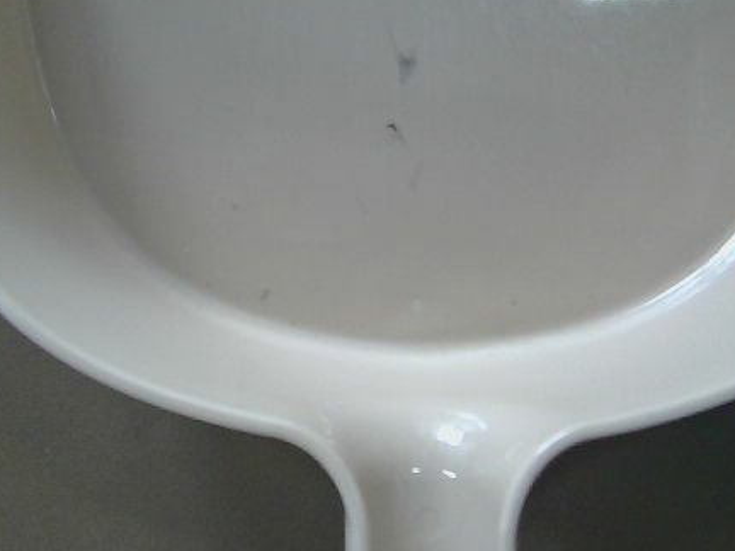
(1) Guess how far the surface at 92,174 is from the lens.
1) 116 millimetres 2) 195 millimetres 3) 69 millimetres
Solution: 2
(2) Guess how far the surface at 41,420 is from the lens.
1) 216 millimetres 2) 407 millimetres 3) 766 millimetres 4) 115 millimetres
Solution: 1
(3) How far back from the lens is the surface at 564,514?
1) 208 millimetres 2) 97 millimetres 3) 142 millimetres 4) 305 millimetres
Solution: 1
